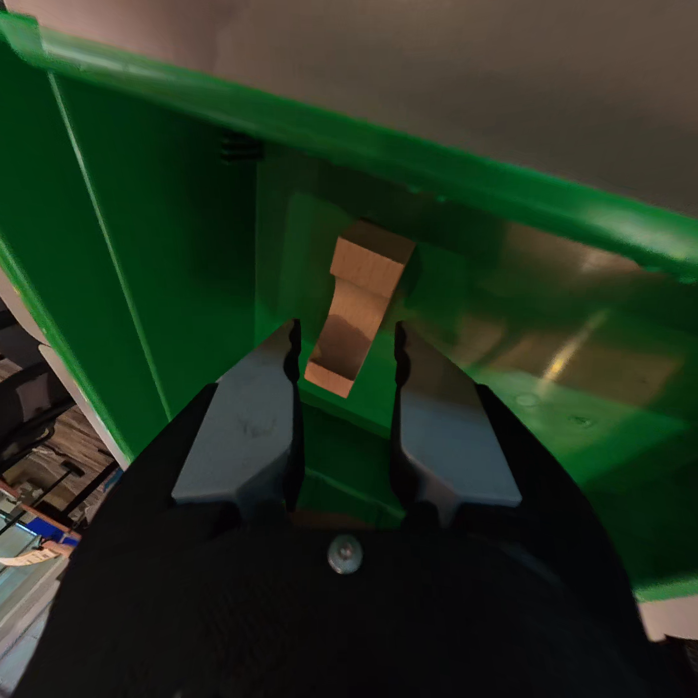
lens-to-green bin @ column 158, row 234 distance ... 10.9 cm.
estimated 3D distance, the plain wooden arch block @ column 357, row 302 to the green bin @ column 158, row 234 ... 8.2 cm.
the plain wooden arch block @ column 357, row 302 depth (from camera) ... 13.6 cm.
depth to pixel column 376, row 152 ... 3.8 cm.
